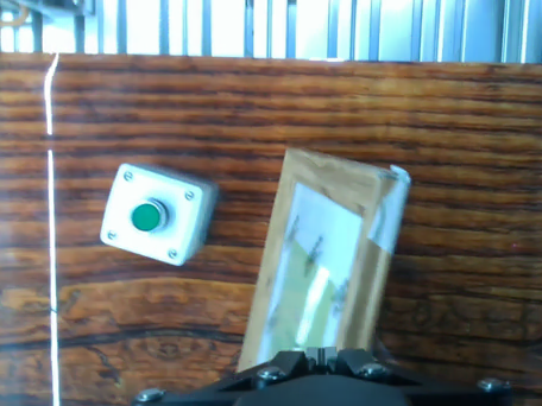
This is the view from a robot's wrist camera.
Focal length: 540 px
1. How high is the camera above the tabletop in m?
0.519
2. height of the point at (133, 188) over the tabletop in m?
0.075
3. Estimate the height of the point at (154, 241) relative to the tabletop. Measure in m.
0.075
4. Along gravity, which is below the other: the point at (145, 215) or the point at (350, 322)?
point at (145, 215)
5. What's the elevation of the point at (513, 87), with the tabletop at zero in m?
0.000
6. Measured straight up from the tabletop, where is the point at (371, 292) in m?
0.249
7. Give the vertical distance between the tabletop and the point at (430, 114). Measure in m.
0.000
